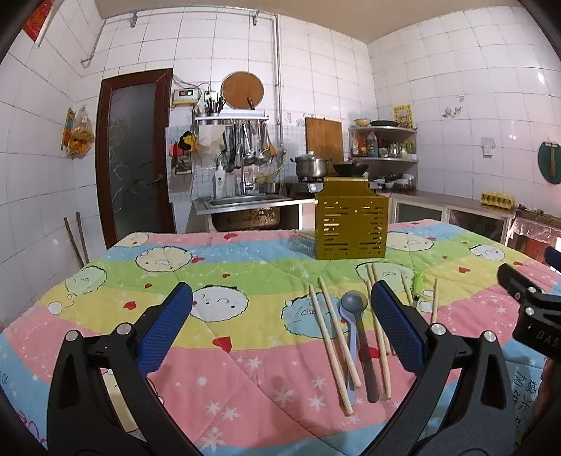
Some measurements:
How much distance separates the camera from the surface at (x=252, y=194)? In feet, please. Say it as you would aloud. six feet
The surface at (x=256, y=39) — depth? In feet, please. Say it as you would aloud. five feet
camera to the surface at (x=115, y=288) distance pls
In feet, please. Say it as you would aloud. one foot
